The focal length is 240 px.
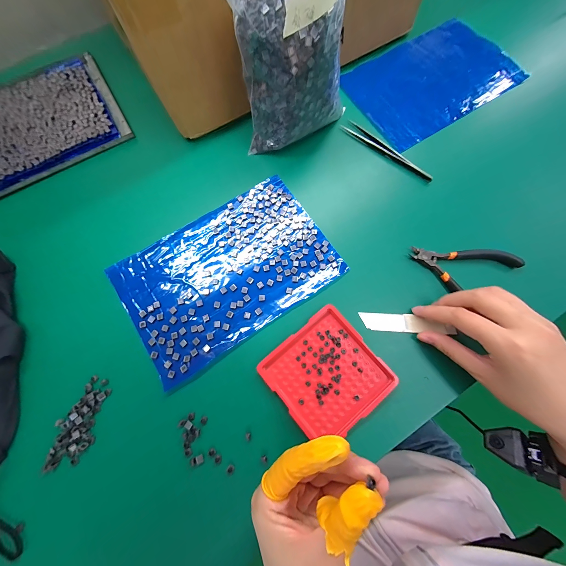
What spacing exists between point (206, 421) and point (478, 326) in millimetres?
258

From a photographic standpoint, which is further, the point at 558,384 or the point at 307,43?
the point at 307,43

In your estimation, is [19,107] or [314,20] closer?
[314,20]

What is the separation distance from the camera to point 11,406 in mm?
235

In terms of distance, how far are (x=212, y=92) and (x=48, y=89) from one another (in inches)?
10.06

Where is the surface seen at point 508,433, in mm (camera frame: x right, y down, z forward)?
(220, 147, 233)

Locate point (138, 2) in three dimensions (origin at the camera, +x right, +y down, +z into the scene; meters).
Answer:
(-0.116, -0.225, 0.192)

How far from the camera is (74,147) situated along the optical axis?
0.30 meters

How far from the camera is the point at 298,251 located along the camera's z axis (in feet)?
0.90

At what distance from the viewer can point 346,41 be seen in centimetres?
31.1

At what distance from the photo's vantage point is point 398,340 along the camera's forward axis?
24.7cm

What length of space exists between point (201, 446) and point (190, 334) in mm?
106

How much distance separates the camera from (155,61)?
227 mm

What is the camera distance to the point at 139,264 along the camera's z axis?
0.27 m

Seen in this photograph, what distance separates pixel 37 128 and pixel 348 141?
410 mm

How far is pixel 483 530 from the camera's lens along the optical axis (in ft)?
0.92

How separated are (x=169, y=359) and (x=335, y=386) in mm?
170

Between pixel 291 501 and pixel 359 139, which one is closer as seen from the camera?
pixel 291 501

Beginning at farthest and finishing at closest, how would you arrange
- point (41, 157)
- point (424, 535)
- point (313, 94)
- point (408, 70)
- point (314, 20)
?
point (408, 70) > point (41, 157) > point (424, 535) > point (313, 94) > point (314, 20)

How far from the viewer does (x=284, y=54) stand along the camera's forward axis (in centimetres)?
20.8

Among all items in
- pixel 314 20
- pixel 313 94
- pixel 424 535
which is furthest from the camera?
pixel 424 535

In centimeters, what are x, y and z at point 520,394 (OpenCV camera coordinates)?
(18.7, 8.7, 18.8)

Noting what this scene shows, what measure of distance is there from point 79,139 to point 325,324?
38.4 cm
